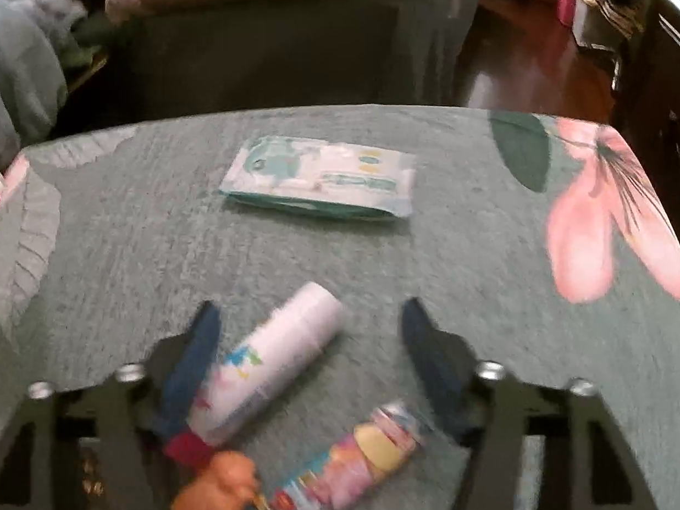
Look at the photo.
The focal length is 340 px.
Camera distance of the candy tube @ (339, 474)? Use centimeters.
Approximately 8.9 cm.
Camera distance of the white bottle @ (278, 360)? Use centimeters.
Approximately 10.8 cm.
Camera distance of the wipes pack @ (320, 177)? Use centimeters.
Approximately 16.3 cm.
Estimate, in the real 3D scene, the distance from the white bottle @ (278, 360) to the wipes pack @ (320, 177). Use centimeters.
They're about 8.9 cm apart.
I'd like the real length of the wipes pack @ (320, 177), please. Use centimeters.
9.6 cm, roughly.
